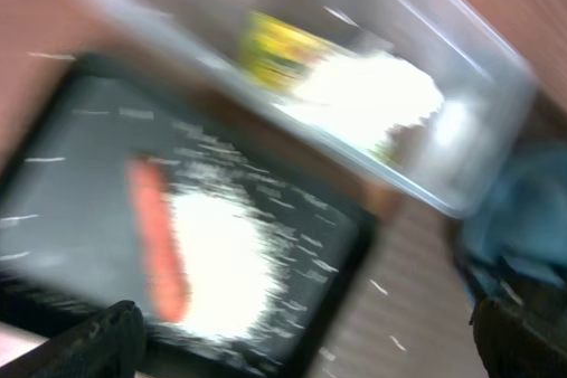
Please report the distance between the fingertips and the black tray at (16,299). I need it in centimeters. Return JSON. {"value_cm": 27.0}
